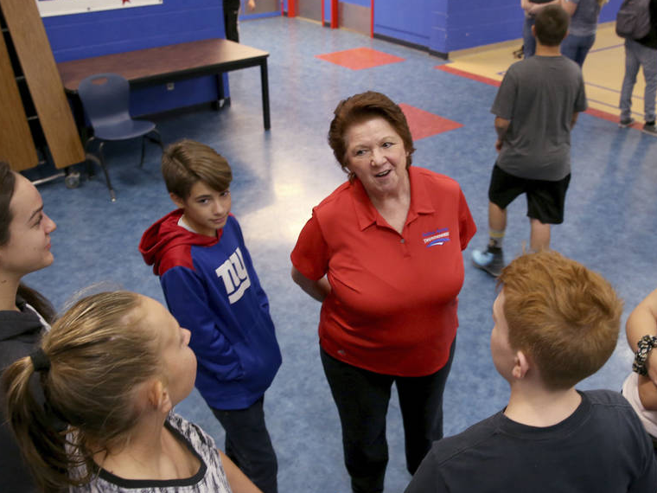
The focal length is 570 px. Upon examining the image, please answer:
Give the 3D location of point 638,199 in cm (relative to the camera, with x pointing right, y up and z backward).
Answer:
(261, 40, -471)

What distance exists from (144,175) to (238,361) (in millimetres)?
3907

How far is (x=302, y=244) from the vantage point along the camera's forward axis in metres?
1.92

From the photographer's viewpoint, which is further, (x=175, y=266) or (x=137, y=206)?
(x=137, y=206)

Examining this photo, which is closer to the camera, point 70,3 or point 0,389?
point 0,389

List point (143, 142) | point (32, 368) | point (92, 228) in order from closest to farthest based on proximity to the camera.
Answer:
point (32, 368) → point (92, 228) → point (143, 142)

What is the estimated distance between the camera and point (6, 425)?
3.71ft

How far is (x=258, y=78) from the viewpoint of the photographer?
26.6 feet

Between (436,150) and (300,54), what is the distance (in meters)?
4.21

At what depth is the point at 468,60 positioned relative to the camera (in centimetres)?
860

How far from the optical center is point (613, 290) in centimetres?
110

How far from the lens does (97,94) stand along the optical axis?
494 cm

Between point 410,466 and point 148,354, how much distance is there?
167 cm

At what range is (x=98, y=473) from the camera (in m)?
1.03

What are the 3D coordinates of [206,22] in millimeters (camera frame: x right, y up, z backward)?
(-1390, 2559, -6597)

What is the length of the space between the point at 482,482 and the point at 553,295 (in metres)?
0.37

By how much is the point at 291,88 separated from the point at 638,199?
4.44 m

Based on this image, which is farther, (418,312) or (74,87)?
(74,87)

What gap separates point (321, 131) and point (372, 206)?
14.9 feet

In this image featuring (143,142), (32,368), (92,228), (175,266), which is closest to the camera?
(32,368)

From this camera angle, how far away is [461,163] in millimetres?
5354

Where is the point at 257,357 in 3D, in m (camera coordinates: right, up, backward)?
(-0.24, -0.38, -1.98)

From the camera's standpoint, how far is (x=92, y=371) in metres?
0.98
